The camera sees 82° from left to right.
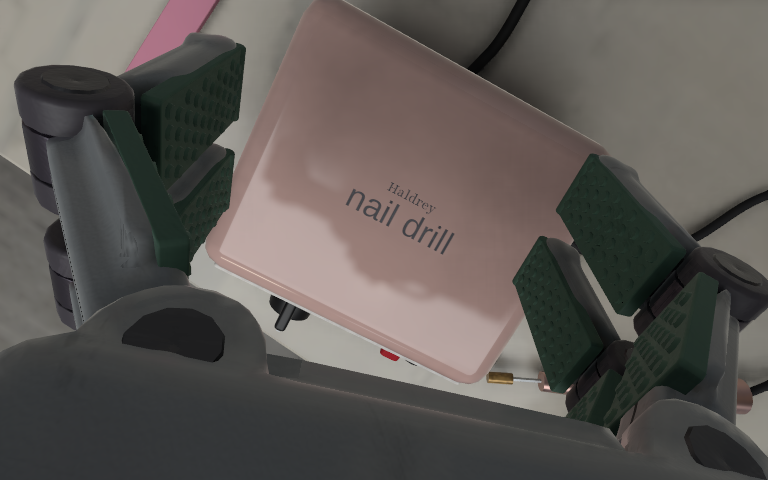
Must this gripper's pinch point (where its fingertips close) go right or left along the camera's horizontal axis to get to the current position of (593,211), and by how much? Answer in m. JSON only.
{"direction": "right", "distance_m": 0.051}

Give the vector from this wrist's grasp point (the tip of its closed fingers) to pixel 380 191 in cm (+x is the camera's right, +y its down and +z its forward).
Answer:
(-0.6, -0.5, 4.6)

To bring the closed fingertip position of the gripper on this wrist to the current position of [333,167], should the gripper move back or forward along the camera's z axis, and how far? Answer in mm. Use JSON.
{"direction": "forward", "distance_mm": 45}

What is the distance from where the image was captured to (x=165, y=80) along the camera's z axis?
8.3 cm

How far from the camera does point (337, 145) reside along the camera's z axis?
171mm

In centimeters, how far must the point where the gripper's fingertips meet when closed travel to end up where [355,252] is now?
5.8

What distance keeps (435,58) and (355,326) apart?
0.112m

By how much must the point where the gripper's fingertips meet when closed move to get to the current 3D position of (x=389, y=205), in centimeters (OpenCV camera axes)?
(-0.2, 0.0, 4.8)

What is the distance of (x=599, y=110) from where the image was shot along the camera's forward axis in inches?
9.73

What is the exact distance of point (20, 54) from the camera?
0.808 ft

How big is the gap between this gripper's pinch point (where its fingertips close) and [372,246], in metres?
0.055

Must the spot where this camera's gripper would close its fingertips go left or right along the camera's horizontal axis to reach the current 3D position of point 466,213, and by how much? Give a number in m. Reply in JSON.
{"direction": "right", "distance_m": 0.028}

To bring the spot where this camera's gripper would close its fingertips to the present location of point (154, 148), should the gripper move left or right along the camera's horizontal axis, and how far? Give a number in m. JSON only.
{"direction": "left", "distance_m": 0.046}

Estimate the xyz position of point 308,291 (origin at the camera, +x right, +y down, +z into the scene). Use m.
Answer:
(-0.032, 0.022, 0.185)

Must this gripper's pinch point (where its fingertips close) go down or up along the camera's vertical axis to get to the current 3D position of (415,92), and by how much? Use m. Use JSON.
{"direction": "up", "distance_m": 0.041}

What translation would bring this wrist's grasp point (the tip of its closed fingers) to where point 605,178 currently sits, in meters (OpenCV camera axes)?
(0.053, -0.002, -0.013)

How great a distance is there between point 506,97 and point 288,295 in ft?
0.390

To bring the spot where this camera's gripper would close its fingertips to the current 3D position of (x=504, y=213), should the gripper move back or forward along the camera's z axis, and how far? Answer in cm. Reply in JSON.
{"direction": "forward", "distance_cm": 4.8}

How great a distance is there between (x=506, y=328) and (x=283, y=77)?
135 mm

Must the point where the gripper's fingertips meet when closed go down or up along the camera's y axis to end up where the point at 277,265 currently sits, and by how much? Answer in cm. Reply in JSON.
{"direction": "down", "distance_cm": 2.5}
